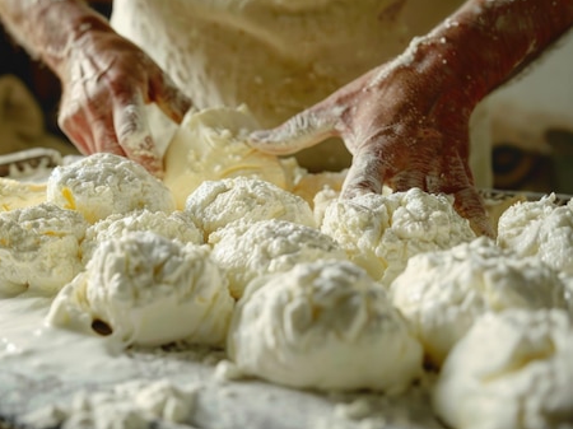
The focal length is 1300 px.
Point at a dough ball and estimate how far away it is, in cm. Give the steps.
Position in the image: (324, 332)
Opposite edges: (234, 317), (420, 348)
Size in the image = sqrt((420 - 234)^2 + (348 - 317)^2) = 189 px
Actual size ≈ 10.5 cm
Distance from the camera = focal length * actual size / size in the image = 1300 * 10.5 / 189 = 72.2 cm
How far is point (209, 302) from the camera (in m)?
0.775
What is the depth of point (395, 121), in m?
0.941
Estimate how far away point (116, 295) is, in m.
0.767
